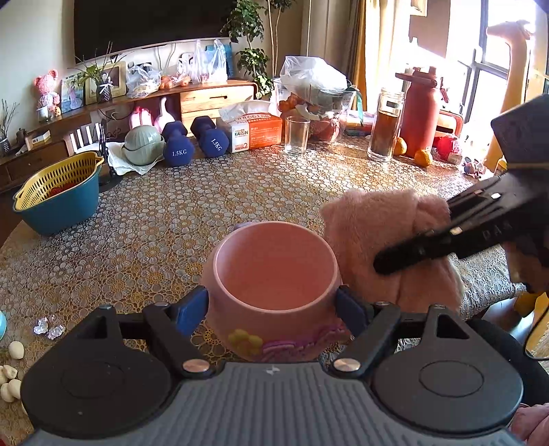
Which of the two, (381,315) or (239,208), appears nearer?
(381,315)

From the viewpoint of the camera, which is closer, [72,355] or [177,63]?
[72,355]

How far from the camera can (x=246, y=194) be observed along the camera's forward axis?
41.3 centimetres

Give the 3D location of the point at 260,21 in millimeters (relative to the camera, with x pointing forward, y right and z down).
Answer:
(1330, -73, -1412)

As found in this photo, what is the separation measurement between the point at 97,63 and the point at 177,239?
1.814 metres

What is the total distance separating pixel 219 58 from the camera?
56.56 inches

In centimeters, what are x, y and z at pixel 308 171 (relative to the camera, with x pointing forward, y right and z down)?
(48.7, 7.2, -11.0)

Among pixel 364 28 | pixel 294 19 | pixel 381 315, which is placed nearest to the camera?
pixel 381 315

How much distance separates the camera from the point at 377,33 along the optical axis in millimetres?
1230

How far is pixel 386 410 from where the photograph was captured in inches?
1.69

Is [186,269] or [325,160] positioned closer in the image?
[186,269]

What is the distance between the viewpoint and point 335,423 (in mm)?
40

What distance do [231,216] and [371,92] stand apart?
1.568 m

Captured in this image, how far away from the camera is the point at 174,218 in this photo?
35.7 centimetres

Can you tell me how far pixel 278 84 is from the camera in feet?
1.896

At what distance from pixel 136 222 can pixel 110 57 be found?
5.755 feet

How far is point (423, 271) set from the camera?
153 mm

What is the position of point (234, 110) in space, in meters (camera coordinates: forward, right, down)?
(0.518, -0.081, -0.258)

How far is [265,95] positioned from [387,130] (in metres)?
1.352

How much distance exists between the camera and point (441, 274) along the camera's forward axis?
0.476 feet

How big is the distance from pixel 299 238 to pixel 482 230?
0.129 m

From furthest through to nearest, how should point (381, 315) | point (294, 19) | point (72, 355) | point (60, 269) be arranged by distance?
point (294, 19) → point (60, 269) → point (381, 315) → point (72, 355)

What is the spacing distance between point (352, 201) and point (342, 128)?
0.535m
